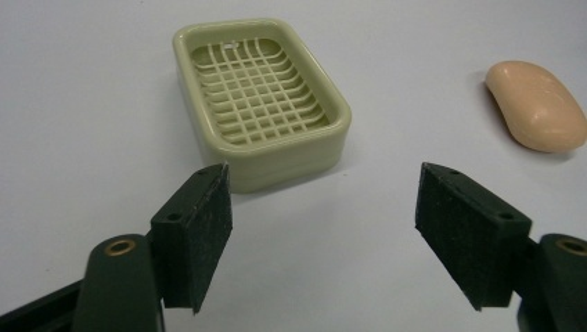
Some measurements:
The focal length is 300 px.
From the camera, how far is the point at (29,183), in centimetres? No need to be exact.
16
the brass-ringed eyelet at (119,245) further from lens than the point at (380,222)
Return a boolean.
false
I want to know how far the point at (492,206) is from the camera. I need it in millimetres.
72
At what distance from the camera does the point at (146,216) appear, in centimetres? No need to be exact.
15
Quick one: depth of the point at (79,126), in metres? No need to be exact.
0.18
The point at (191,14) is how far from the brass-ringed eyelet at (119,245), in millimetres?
263
